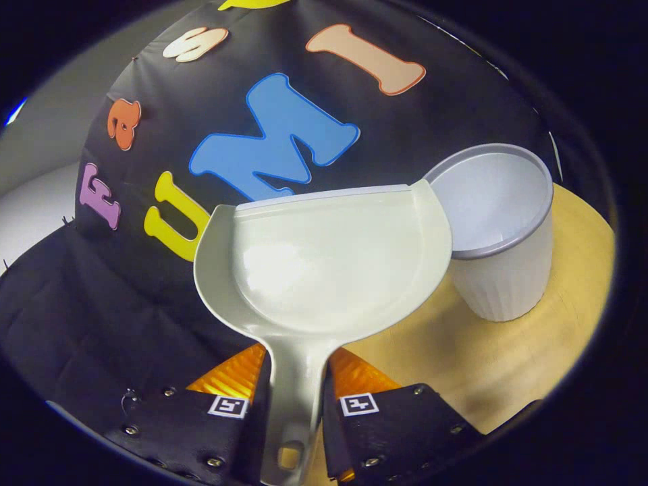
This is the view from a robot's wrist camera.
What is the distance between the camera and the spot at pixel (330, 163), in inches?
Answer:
19.9
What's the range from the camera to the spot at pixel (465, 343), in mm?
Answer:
282
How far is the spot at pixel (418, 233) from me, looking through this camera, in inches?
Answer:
6.2
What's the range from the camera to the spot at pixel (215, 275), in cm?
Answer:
15.5
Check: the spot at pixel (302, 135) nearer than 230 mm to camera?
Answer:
no
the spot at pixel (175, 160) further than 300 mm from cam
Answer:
yes
